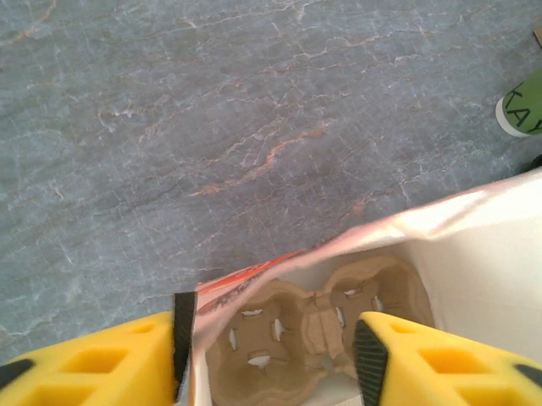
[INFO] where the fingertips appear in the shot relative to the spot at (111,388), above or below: Above.
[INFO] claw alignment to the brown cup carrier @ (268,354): Left by 0.3 cm / down by 20.1 cm.
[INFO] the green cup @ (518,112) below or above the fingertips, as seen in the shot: Above.
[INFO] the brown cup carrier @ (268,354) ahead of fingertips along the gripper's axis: 15.7 cm.
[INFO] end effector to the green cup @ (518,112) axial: 33.7 cm.
